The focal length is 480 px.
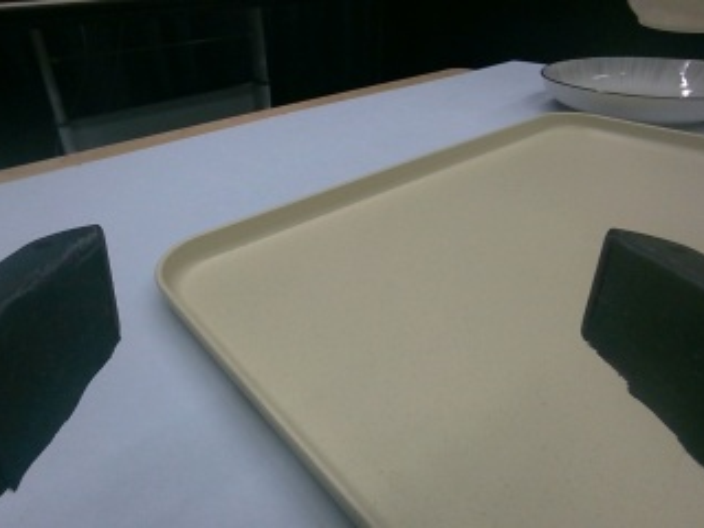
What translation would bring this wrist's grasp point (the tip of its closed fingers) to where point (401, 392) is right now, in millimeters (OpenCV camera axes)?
(20, 50, 63)

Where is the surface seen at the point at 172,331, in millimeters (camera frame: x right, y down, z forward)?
(-77, 29, 199)

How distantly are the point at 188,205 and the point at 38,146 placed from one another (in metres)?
1.384

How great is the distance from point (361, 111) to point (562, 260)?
0.990ft

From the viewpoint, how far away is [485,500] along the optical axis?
0.137m

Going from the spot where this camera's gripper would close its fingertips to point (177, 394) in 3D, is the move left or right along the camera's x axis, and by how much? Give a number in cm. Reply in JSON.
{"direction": "left", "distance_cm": 6.1}

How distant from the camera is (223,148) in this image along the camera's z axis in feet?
1.310

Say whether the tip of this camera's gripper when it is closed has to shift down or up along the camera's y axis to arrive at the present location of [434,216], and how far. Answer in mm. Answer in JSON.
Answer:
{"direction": "up", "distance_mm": 23}

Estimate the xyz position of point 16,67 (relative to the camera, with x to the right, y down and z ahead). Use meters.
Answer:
(-0.922, -0.541, 1.241)

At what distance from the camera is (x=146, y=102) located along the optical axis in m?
1.438

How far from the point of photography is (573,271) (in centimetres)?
23.7

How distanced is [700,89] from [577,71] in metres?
0.110

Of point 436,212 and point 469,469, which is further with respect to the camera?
point 436,212

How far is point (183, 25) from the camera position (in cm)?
135.9

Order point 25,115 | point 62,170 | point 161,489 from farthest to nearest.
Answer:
1. point 25,115
2. point 62,170
3. point 161,489

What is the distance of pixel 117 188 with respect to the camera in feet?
1.080

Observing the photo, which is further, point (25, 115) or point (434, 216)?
point (25, 115)

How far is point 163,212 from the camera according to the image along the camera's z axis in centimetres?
29.7

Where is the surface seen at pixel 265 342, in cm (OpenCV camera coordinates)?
(-3.6, 3.2, 19.2)

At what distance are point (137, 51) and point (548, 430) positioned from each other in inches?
60.80

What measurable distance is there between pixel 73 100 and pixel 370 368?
154.0 centimetres

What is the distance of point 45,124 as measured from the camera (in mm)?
1341

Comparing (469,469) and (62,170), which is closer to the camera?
(469,469)

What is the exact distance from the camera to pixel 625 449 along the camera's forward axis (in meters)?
0.153

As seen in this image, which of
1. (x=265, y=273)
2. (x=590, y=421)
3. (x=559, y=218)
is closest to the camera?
(x=590, y=421)

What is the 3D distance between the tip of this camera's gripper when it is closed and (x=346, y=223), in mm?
171

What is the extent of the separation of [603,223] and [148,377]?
25.1 centimetres
